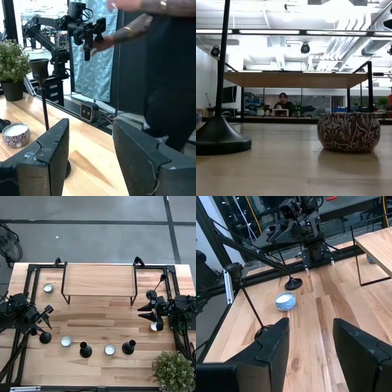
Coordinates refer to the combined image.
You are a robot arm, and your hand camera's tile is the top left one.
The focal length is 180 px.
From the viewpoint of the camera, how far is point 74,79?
9.917 feet

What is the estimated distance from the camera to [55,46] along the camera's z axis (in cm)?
89.6

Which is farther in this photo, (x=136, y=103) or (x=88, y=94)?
(x=88, y=94)

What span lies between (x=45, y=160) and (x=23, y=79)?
0.63 metres

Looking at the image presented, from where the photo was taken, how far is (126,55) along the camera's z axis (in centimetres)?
240.0

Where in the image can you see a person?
(183, 71)

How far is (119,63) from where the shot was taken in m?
2.48

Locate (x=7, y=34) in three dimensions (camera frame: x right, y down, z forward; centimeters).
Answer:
(-38.2, -26.8, 69.9)

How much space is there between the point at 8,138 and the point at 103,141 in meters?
0.22

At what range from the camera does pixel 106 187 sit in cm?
30.0

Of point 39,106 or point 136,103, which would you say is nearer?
point 39,106

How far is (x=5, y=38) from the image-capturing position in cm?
70.0

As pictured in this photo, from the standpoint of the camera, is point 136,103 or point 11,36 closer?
point 11,36

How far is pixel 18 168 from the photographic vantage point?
0.03 meters

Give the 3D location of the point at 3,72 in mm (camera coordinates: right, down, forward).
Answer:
(-320, -87, 557)

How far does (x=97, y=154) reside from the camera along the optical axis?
383 millimetres

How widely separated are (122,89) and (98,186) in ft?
7.61

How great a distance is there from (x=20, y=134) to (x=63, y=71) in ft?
2.04
